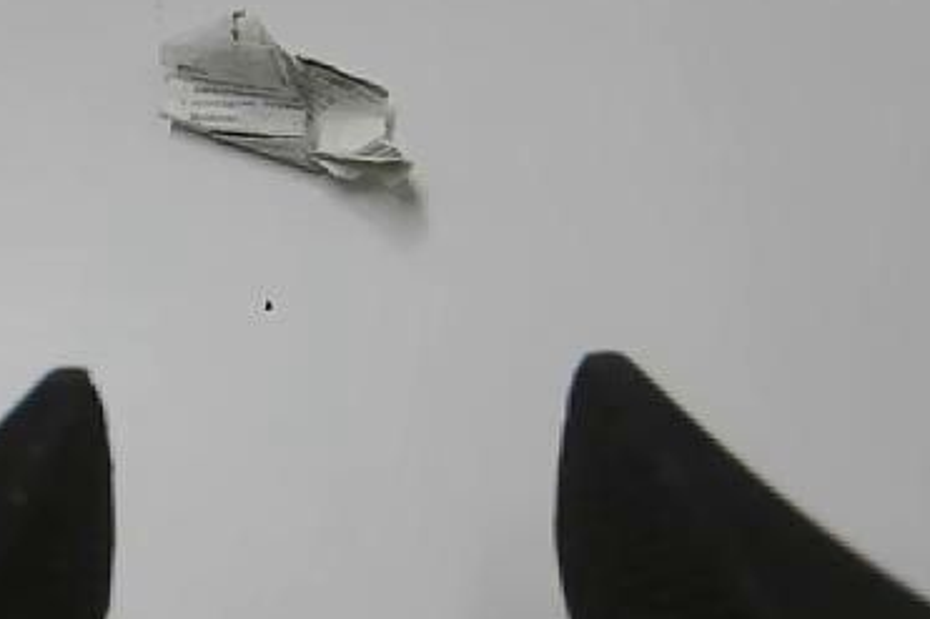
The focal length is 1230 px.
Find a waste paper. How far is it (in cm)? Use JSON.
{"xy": [282, 104], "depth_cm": 38.6}
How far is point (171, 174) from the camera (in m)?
0.39
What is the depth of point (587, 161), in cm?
39.2
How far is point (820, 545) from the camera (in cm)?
8.6
